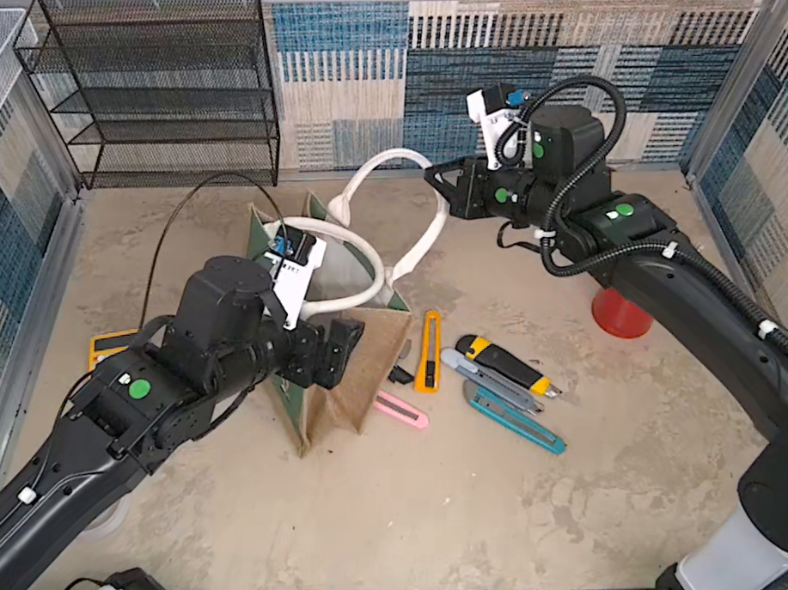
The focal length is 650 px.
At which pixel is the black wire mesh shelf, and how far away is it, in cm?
(139, 88), 111.4 cm
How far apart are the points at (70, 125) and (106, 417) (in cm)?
84.2
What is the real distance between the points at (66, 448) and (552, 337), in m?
0.75
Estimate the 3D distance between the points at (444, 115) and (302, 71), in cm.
27.0
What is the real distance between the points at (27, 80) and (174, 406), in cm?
62.7
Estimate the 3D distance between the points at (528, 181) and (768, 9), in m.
0.62
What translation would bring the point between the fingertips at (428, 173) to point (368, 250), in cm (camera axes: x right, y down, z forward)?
-7.3, 9.4, 1.7
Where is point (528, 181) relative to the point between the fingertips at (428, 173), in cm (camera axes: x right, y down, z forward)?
9.2, 2.0, -11.8
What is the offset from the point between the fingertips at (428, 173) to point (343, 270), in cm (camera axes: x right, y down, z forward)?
-10.5, 12.1, 7.0
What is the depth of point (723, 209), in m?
1.20
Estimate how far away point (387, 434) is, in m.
0.92
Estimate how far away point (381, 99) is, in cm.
114.9
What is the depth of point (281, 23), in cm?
102.9
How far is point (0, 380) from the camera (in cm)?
102.8
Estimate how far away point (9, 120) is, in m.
1.07
